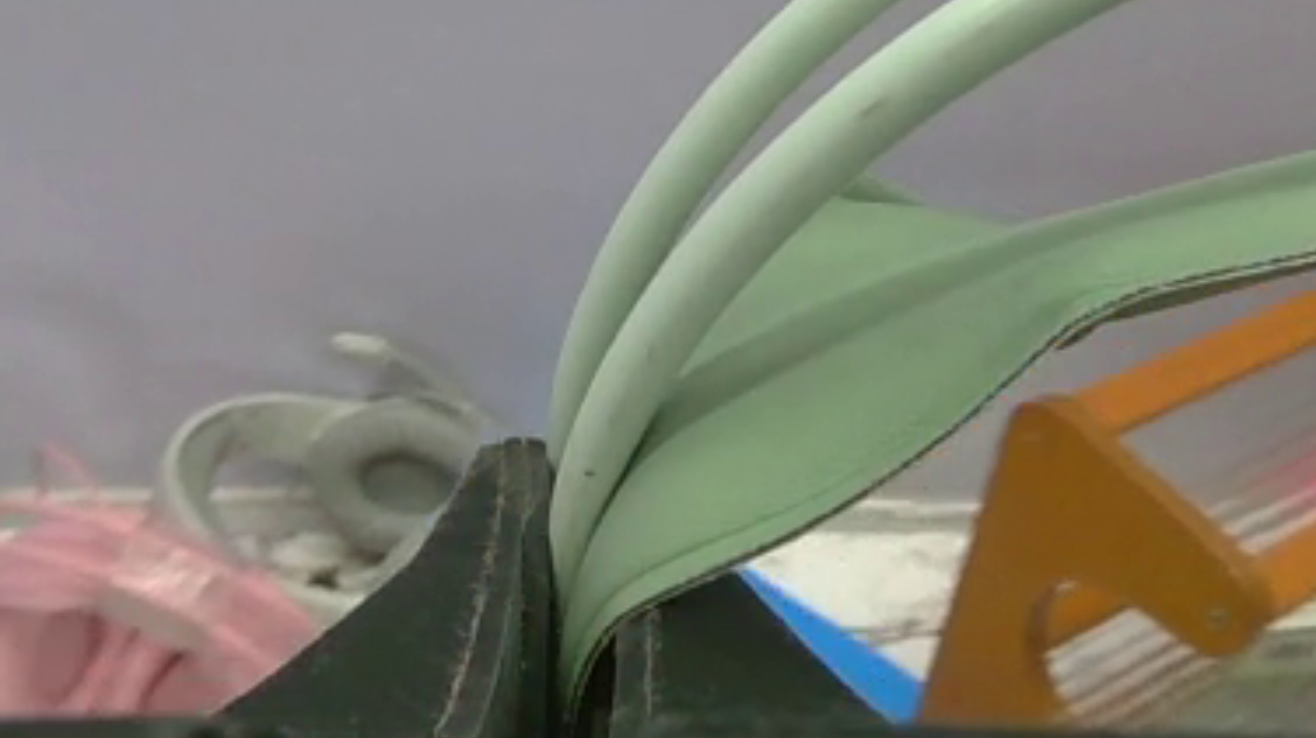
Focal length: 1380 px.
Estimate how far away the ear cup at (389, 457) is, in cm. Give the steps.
Real span ≈ 8.7 cm
Edge pixels: (333, 520), (436, 406)
Span in the image = √((436 - 333)² + (520 - 406)²) = 154 px
Depth = focal length × real span / span in the image = 1380 × 8.7 / 154 = 78.0 cm
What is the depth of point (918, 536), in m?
0.83
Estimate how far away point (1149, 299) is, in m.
0.10
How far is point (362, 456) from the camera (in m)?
0.76
